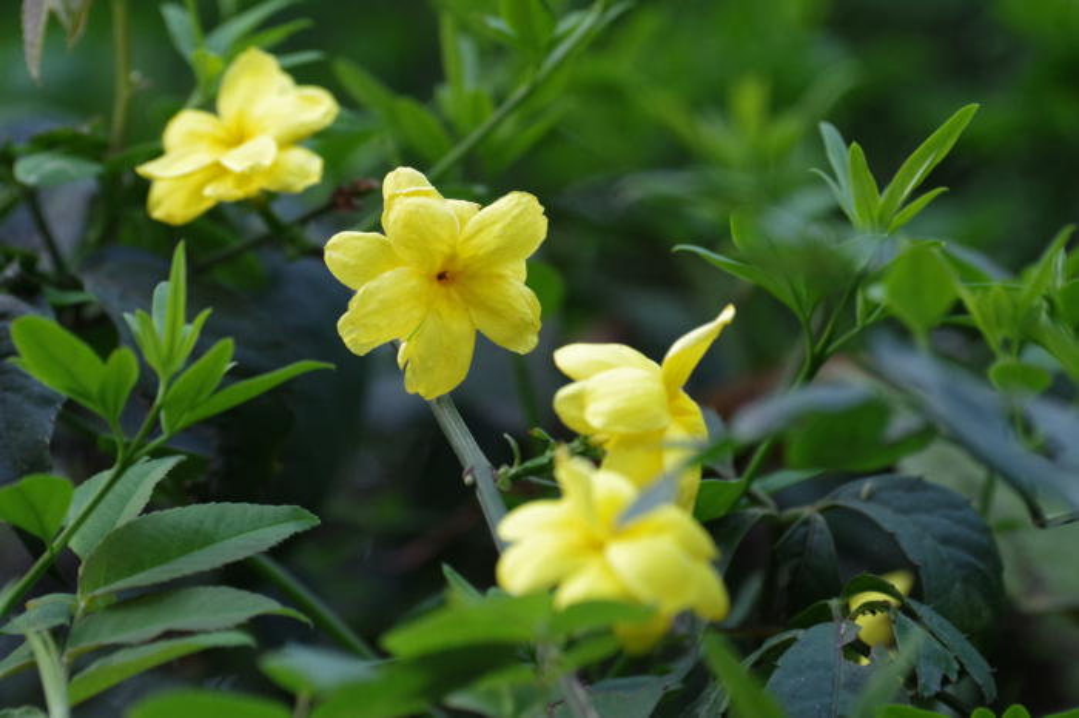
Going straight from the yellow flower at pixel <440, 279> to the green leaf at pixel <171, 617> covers 7.7 centimeters.
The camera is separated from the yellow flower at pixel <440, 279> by 22.2 centimeters.
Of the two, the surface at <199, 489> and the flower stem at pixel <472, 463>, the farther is the surface at <199, 489>.
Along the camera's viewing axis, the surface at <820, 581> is 24.3 centimeters out.
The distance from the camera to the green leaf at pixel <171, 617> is 19.3 centimeters.
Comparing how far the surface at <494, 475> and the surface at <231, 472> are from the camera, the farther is the surface at <231, 472>.
